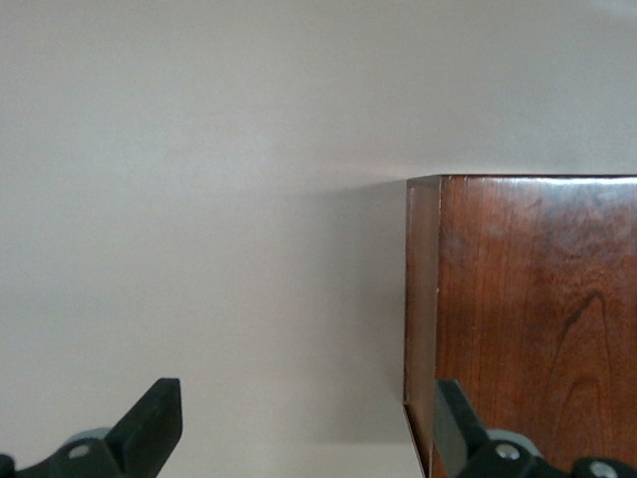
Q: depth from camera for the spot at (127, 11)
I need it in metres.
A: Depth: 0.62 metres.
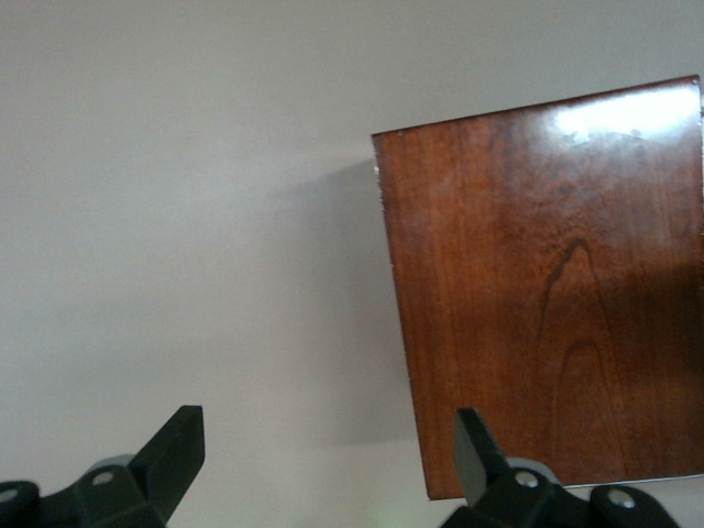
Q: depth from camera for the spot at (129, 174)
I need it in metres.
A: Depth: 0.60 metres.
